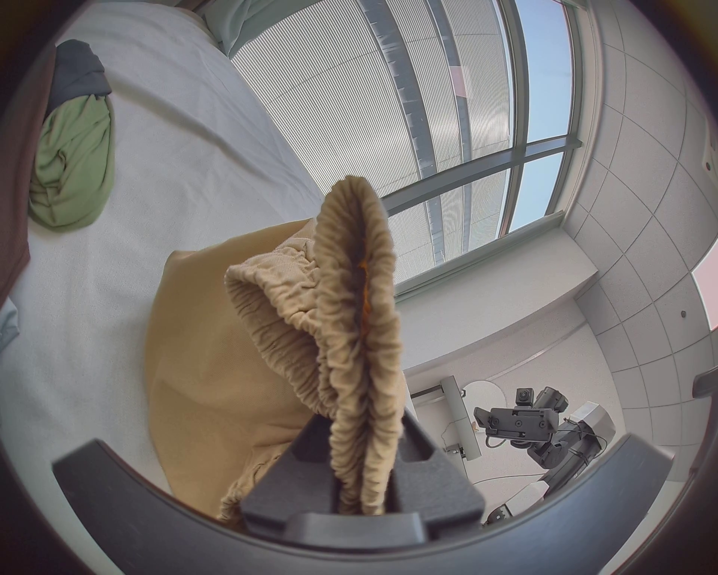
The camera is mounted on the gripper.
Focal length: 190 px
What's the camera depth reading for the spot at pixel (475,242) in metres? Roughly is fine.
1.9

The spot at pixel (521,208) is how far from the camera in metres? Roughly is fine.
1.7

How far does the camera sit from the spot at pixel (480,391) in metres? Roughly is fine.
2.1

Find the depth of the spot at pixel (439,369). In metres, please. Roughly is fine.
2.4

